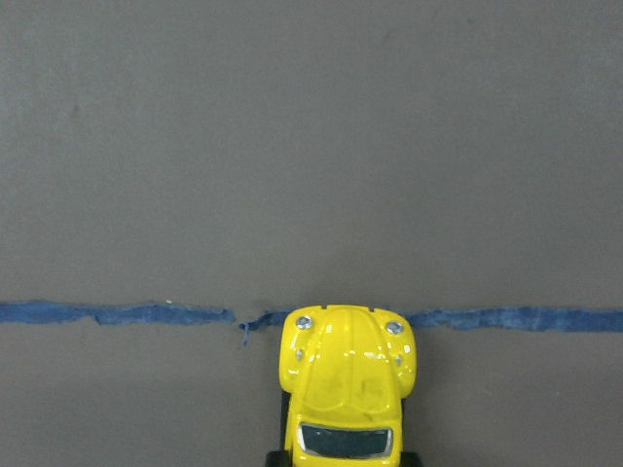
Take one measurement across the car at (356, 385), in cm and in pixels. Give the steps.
Physical span ≈ 4.4 cm
Endpoints: (281, 385), (413, 385)
Span in pixels = 413 - 281 = 132 px
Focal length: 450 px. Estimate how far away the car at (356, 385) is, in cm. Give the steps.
Distance = focal length × physical span / span in pixels = 450 × 4.4 / 132 = 15.0 cm
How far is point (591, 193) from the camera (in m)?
0.174
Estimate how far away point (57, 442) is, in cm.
18.6
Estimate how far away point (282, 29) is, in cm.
17.7
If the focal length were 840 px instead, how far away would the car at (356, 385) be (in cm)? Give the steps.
Distance = focal length × physical span / span in pixels = 840 × 4.4 / 132 = 28.0 cm
